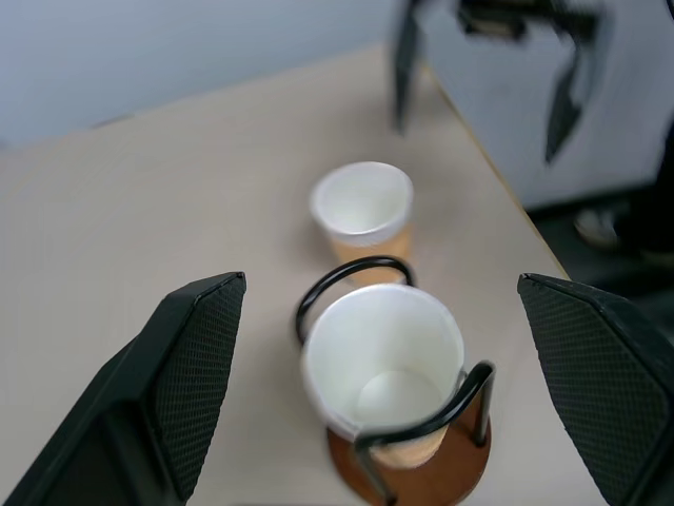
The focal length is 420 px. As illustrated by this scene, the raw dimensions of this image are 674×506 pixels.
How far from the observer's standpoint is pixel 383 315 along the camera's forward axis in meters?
0.228

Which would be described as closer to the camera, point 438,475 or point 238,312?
point 238,312

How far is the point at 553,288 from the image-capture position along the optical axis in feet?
0.293

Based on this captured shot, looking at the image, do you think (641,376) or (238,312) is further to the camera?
(238,312)

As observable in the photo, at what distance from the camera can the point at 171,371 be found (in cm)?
6.4

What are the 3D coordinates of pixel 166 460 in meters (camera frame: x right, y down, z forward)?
(-0.026, 0.032, 0.064)

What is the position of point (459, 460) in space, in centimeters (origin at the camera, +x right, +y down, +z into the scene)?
(7.3, 12.2, 24.4)

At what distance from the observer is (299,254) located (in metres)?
0.372

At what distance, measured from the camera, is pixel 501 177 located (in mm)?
387

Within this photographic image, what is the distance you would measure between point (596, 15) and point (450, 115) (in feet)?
0.799

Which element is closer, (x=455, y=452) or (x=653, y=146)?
(x=455, y=452)

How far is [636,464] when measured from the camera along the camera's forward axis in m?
0.063

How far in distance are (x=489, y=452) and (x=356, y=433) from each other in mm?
117

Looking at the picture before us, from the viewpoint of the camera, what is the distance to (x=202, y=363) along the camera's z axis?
0.075 meters

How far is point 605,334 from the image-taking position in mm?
70

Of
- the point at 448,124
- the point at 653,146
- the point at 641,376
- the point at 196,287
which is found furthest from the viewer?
the point at 653,146

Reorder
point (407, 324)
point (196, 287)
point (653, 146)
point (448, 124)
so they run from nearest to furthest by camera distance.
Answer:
point (196, 287) → point (407, 324) → point (448, 124) → point (653, 146)

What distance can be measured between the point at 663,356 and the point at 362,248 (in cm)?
23.7

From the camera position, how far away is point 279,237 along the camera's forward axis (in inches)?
15.30

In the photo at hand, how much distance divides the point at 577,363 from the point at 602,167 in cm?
103.3

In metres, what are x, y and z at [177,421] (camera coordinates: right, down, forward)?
(-0.025, 0.026, 0.066)

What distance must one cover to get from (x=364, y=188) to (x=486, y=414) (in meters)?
0.173

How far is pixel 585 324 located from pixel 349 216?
0.233 m
